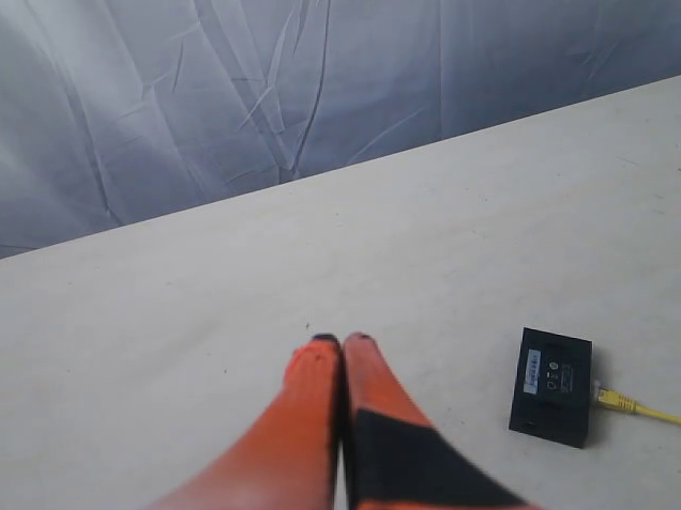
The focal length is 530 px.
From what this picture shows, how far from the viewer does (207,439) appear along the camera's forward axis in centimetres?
44.7

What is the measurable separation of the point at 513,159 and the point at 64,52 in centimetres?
57.4

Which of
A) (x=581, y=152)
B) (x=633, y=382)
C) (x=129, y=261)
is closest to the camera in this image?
(x=633, y=382)

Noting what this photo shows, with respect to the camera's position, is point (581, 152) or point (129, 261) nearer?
point (129, 261)

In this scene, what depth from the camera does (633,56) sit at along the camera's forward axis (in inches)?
33.40

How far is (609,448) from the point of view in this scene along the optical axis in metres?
0.404

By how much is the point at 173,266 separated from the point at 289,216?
14.7cm

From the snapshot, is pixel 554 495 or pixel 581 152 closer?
pixel 554 495

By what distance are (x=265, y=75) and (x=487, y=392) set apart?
1.713ft

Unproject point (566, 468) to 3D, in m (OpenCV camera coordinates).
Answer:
(0.166, 0.157, 0.399)

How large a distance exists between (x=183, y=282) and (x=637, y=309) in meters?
0.454

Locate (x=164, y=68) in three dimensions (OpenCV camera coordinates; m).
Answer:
(-0.232, -0.246, 0.690)

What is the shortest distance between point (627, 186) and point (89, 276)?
0.628 meters

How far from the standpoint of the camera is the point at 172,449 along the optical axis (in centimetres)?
44.4

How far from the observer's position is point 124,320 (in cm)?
55.1

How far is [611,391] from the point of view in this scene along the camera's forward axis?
422 mm

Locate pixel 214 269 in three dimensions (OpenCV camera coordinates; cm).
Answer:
(-14.1, 1.7, 59.0)

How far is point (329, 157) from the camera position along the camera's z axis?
856mm

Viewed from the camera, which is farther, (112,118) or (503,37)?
(503,37)

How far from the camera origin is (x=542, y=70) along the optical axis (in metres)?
0.831

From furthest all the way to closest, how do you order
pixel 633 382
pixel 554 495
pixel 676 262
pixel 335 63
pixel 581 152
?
pixel 335 63 > pixel 581 152 > pixel 676 262 > pixel 633 382 > pixel 554 495

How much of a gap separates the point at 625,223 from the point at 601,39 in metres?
0.401

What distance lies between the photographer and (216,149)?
2.590 ft
